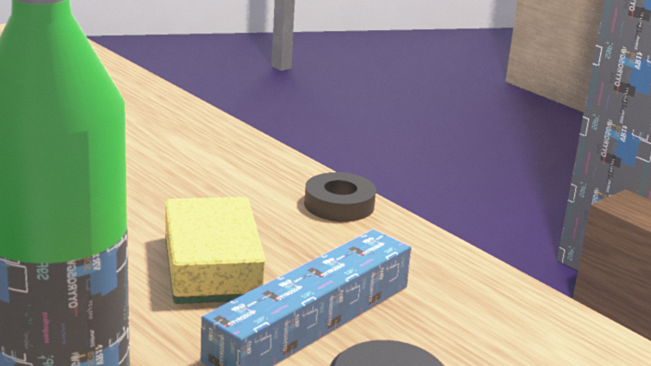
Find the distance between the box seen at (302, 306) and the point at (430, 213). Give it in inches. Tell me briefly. Just about 86.7 in.
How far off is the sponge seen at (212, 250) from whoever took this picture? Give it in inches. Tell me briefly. Close to 33.8 in.
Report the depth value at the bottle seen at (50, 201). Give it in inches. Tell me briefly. Around 23.0 in.
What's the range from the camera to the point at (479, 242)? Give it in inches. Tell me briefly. 111.7 in, roughly.
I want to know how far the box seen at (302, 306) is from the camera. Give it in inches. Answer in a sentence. It's 31.2 in away.
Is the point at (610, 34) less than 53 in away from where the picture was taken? No
